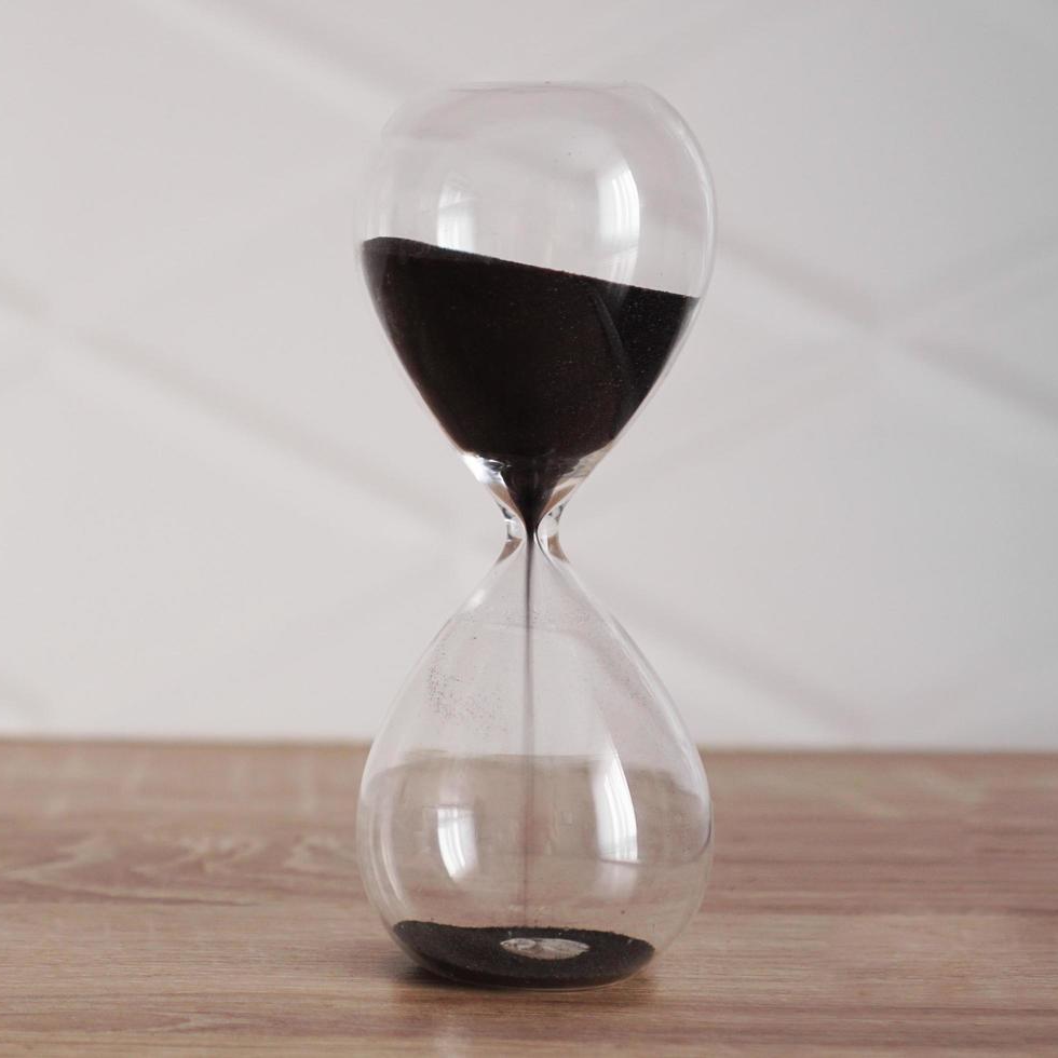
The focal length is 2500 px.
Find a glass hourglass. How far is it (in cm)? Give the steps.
Pixel: (531, 401)
Endpoints: (531, 979), (539, 85)
Size in the image = sqrt((539 - 531)^2 + (979 - 85)^2) = 894 px
True size ≈ 15.0 cm
Depth = focal length * true size / size in the image = 2500 * 15.0 / 894 = 41.9 cm
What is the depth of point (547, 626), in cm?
43.2
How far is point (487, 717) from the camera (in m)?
0.43
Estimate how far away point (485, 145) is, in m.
0.41
